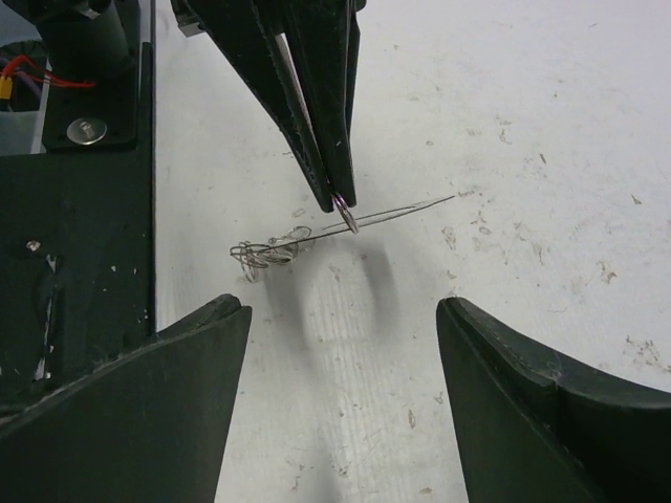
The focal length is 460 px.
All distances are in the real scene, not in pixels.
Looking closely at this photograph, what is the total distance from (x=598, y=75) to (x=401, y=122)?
0.838ft

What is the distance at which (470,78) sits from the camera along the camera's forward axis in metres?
0.47

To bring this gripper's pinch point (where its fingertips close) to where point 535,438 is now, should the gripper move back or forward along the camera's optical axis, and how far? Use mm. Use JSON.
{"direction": "back", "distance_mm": 76}

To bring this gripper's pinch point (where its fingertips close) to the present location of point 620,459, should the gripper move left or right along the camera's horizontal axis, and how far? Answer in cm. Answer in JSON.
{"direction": "right", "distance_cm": 3.2}

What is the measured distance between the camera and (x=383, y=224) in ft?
1.20

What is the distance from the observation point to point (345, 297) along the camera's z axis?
33.2 cm

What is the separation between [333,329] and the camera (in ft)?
1.05

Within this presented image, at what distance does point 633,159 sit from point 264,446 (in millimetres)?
427

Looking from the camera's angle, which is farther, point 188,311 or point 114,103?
point 114,103

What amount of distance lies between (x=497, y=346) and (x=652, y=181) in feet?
1.42

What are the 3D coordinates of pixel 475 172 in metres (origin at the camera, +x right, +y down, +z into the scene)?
(0.126, -0.071, 0.406)

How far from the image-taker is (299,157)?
0.16m

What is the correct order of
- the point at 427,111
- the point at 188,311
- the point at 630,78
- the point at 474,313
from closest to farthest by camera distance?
the point at 474,313 → the point at 188,311 → the point at 427,111 → the point at 630,78

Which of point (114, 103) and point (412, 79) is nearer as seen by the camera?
point (114, 103)

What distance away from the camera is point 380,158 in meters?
0.40

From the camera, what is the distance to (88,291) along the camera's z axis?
0.32 m

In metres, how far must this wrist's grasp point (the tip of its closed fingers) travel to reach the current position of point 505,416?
0.07

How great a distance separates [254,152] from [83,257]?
155 millimetres

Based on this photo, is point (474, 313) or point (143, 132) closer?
point (474, 313)

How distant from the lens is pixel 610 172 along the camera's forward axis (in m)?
0.42

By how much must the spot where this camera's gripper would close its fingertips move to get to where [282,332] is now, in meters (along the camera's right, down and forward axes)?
(-0.038, 0.038, 0.165)

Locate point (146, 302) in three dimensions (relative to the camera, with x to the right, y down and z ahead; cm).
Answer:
(-12.9, 3.5, 31.6)

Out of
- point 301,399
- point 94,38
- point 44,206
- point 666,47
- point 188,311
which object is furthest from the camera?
point 666,47

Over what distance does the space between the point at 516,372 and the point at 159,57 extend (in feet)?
1.51

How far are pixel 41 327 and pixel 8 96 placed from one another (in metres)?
0.22

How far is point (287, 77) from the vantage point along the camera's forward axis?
146 millimetres

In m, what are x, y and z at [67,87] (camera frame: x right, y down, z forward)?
(-0.231, -0.142, 0.397)
